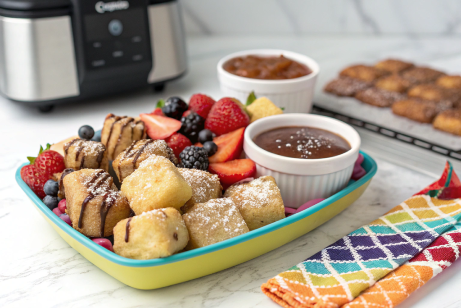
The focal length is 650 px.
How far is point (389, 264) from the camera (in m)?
0.444
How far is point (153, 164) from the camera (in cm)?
46.0
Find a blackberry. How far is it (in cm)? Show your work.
Pixel: (194, 158)
Edges: (180, 153), (209, 163)
Span in the image = √((209 − 180)² + (163 − 153)²) = 31 px
True span ≈ 2.3 cm
Depth = focal length × true span ÷ span in the image = 650 × 2.3 ÷ 31 = 48.2 cm
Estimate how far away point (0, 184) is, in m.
0.574
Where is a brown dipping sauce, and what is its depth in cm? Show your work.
Pixel: (302, 142)
Edges: (253, 139), (350, 145)
Span in the image = √((350 − 253)² + (145 − 139)²) = 97 px
True span ≈ 7.9 cm
Depth = focal length × true span ÷ span in the image = 650 × 7.9 ÷ 97 = 52.9 cm
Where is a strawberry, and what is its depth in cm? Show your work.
Pixel: (233, 171)
Edges: (210, 172), (255, 168)
Span in the image = √((255 − 210)² + (172 − 168)²) = 45 px
True span ≈ 3.6 cm
Depth = focal length × true span ÷ span in the image = 650 × 3.6 ÷ 45 = 52.0 cm
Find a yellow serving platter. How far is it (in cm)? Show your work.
Pixel: (212, 251)
Edges: (84, 257), (364, 190)
Span in the image = √((364 − 84)² + (257 − 190)²) = 288 px
True span ≈ 19.4 cm
Depth = focal length × true span ÷ span in the image = 650 × 19.4 ÷ 288 = 43.8 cm
